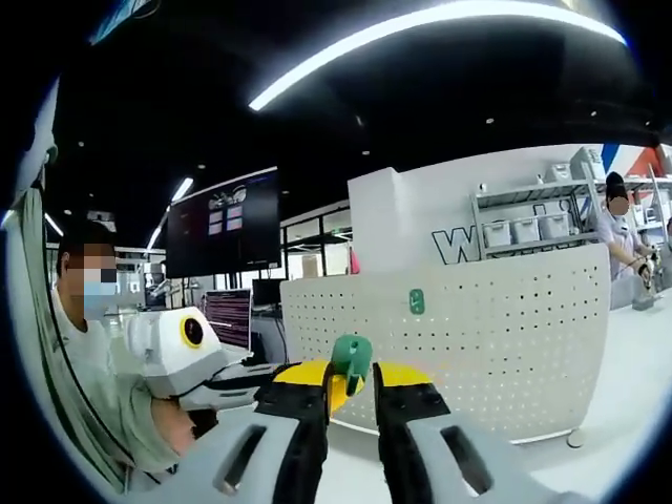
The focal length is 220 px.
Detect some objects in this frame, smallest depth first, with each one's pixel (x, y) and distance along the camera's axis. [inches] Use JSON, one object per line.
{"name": "large black screen", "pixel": [232, 227], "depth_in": 27.7}
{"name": "computer monitor", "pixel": [228, 313], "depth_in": 30.2}
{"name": "white storage bin", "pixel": [525, 230], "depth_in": 64.4}
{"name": "white storage bin", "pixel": [497, 233], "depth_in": 70.7}
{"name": "computer monitor", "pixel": [266, 292], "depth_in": 110.3}

